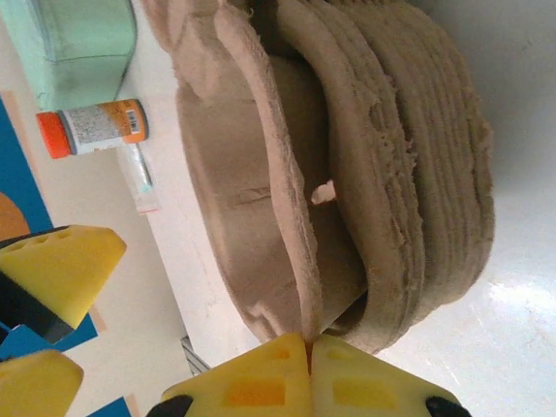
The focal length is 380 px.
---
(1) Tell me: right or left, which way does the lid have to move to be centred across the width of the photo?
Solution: right
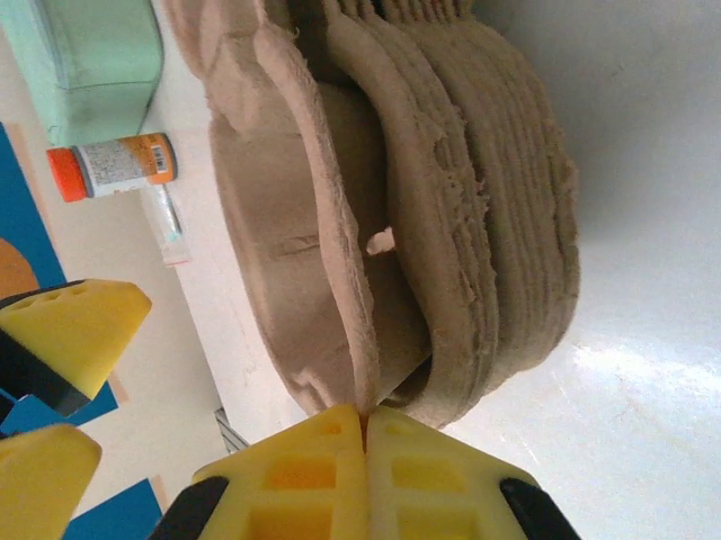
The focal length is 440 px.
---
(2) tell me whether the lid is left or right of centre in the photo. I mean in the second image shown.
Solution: left
